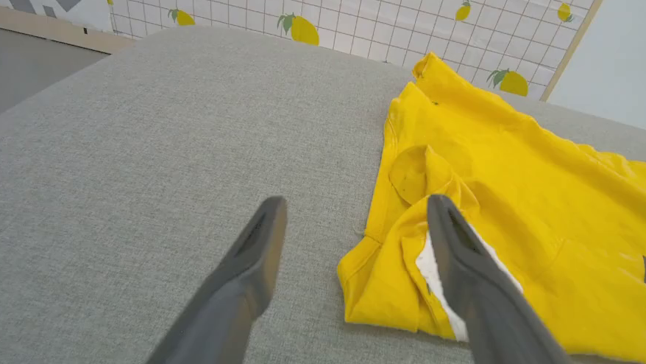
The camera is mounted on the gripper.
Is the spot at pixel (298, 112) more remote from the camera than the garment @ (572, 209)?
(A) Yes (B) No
(A) Yes
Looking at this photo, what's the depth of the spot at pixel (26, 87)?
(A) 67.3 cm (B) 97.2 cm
(B) 97.2 cm
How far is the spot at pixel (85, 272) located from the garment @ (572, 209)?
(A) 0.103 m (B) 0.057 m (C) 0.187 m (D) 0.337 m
(D) 0.337 m
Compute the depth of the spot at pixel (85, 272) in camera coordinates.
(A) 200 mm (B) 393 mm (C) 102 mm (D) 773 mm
(A) 200 mm
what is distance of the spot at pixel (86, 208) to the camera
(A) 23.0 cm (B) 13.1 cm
(A) 23.0 cm
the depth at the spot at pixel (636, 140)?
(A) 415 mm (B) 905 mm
(A) 415 mm
